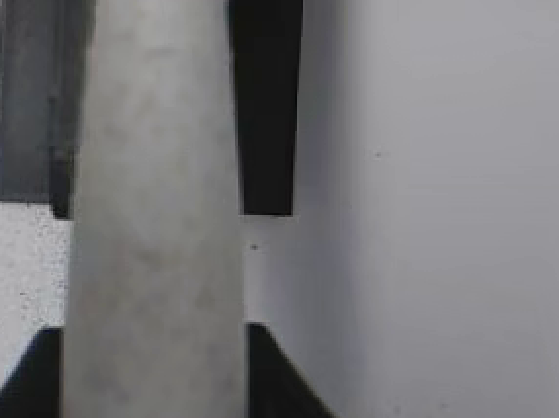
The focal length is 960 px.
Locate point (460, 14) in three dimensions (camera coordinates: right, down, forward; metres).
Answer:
(0.046, -0.050, 0.253)

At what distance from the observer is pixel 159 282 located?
9.1cm

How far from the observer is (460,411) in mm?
255

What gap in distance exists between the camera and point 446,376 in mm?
254

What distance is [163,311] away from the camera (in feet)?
0.297

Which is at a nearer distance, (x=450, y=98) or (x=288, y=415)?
(x=288, y=415)

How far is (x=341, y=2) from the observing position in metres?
0.249

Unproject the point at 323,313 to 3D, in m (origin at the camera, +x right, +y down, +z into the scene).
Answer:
(0.011, 0.027, 0.250)

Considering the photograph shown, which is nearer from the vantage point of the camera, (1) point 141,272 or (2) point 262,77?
(1) point 141,272

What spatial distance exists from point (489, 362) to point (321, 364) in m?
0.043

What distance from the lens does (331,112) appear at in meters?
0.250

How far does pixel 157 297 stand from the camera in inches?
3.56

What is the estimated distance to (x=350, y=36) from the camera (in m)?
0.250

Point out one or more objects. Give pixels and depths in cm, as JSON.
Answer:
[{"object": "stand", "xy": [268, 65], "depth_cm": 24.4}, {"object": "handle", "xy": [157, 163], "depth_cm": 9.3}]

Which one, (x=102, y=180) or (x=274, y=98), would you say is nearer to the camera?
(x=102, y=180)

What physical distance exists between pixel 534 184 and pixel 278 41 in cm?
7.5

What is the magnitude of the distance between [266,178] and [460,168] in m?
0.050

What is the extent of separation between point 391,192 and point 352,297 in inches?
1.14
